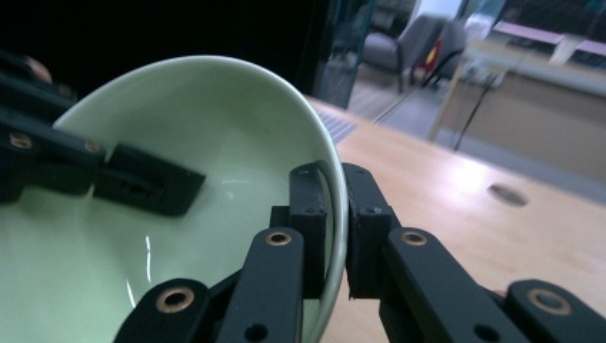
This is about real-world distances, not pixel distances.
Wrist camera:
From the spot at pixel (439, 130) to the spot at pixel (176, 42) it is 1320 mm.
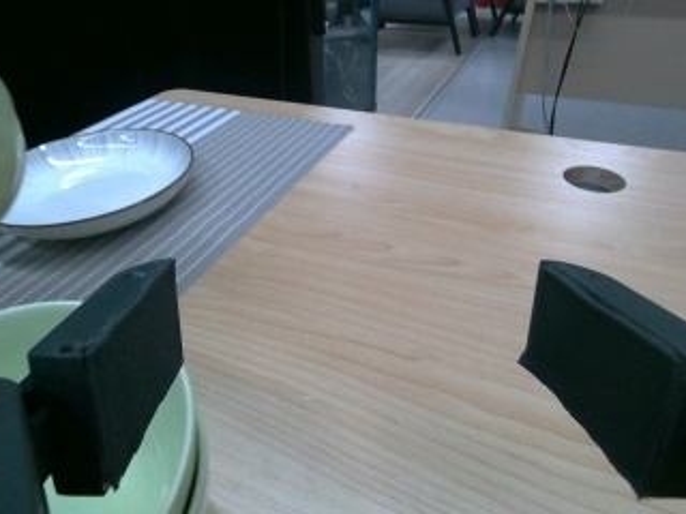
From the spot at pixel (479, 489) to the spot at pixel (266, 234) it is 229 mm.
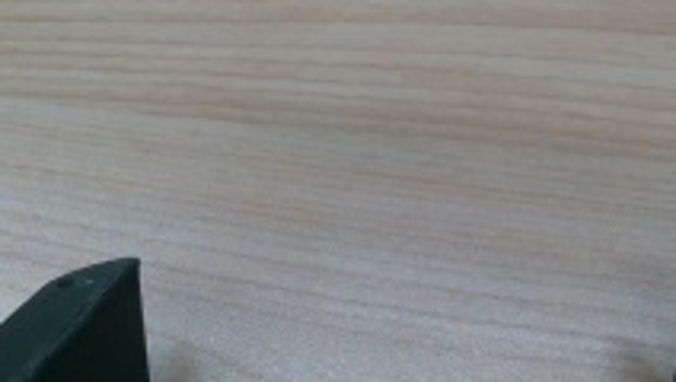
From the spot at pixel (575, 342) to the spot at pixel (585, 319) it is 4 mm.
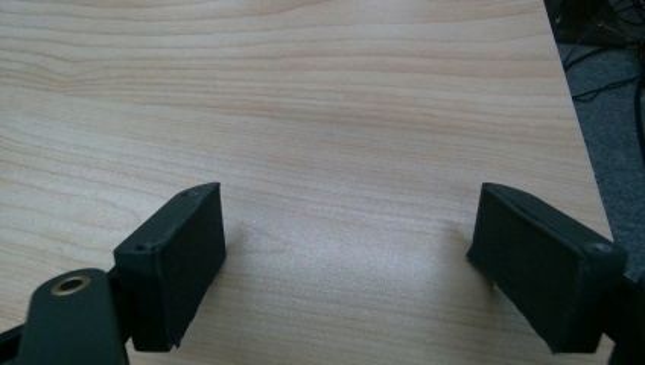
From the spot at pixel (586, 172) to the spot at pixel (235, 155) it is 128 mm.
